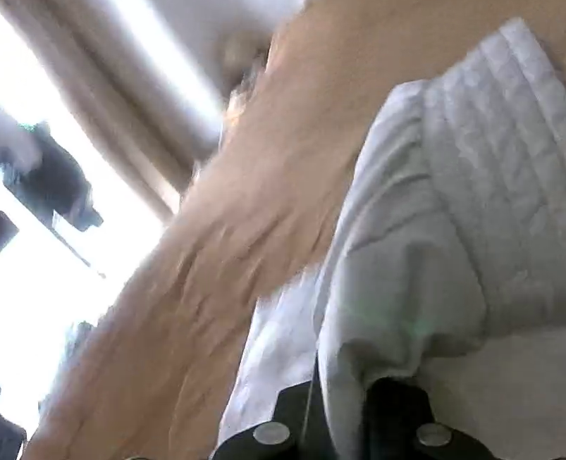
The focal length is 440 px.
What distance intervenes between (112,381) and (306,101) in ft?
2.53

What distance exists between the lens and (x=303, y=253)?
62.5 cm

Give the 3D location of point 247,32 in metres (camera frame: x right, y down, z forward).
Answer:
(-0.205, -0.984, 2.024)

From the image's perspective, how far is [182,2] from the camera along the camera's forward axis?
1902 mm

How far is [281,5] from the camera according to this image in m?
1.84

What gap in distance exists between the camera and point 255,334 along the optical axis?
1.784ft

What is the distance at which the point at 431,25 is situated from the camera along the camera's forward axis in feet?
3.25

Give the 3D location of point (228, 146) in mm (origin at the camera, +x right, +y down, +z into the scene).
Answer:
(-149, -224, 1156)

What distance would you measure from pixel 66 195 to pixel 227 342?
1.33 m

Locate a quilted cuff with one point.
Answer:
(524, 190)

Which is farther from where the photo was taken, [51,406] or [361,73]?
[361,73]

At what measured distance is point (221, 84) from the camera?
81.94 inches

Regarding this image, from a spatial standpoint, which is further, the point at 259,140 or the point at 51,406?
the point at 259,140

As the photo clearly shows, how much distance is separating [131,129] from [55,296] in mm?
895

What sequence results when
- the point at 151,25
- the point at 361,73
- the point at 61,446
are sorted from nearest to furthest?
the point at 61,446 → the point at 361,73 → the point at 151,25

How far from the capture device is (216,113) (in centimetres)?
211.9

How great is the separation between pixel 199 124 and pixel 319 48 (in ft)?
3.49

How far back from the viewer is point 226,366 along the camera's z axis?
550mm
